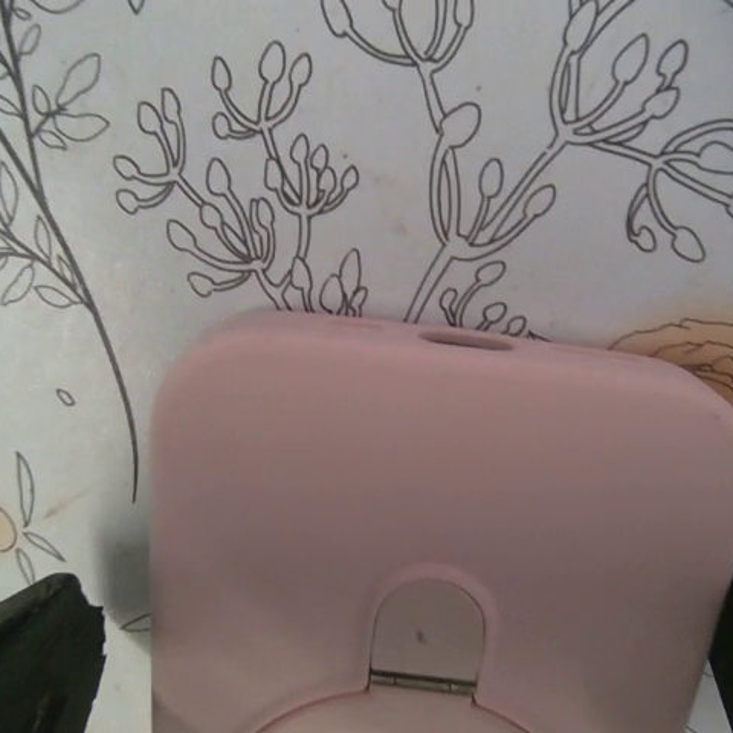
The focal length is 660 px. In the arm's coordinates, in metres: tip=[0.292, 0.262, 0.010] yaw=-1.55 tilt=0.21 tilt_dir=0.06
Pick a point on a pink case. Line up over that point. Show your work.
Pink case: pixel (519, 469)
Going straight down, the gripper lands at: (413, 605)
Offset right in the image ≈ 0.014 m
Offset up in the image ≈ 0.026 m
Image right, in the arm's axes = (cos(yaw), sin(yaw)) = (cos(-1.55), sin(-1.55)) = (0.021, -1.000)
Image up, in the arm's axes = (-sin(yaw), cos(yaw)) = (1.000, 0.021)
Move = offset right × image right + offset up × image up = 0.014 × (0.021, -1.000) + 0.026 × (1.000, 0.021) = (0.026, -0.013) m
New position = tip + move = (0.292, 0.262) + (0.026, -0.013) = (0.318, 0.249) m
Distance to move = √(0.026² + (-0.013)²) = 0.029 m
Lined up before the move (within 0.02 m)? 0.029 ≥ 0.02, so no
